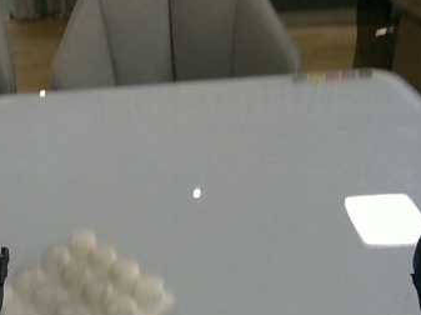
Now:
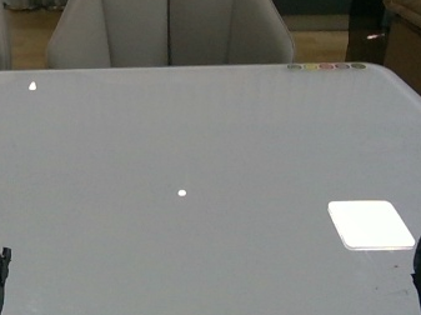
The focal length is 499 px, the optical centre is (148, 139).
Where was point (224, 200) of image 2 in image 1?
[229, 228]
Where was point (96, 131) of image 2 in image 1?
[101, 157]
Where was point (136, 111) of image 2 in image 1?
[140, 134]
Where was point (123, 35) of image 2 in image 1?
[125, 52]
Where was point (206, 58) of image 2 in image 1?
[210, 70]
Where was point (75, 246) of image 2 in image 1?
[81, 285]
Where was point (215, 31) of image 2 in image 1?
[218, 43]
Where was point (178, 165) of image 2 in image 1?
[182, 191]
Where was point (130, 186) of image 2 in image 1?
[135, 217]
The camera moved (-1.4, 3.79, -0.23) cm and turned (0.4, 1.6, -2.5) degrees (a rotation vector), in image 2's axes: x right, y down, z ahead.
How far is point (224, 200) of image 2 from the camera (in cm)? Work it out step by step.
In image 1: (229, 228)
Lens distortion: small
Without the rotation = (229, 228) rotated by (-0.4, -1.6, 2.5) degrees = (211, 234)
Disparity in y = 234 − 200 = 34 px
Pixels from centre = 234 − 139 = 95 px
Depth = (focal length × move down − pixels from centre × move ahead) ÷ disparity = (499 × 3.79 − 95 × (-0.23)) ÷ 34 = (1891.21 − (-21.85)) ÷ 34 = 1913.06 ÷ 34 = 56.3 cm
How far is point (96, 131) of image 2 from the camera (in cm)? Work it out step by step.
In image 1: (101, 157)
Lens distortion: small
Without the rotation = (101, 157) rotated by (-0.4, -1.6, 2.5) degrees = (86, 158)
Disparity in y = 158 − 131 = 27 px
Pixels from centre = 158 − 139 = 19 px
Depth = (focal length × move down − pixels from centre × move ahead) ÷ disparity = (499 × 3.79 − 19 × (-0.23)) ÷ 27 = (1891.21 − (-4.37)) ÷ 27 = 1895.58 ÷ 27 = 70.2 cm
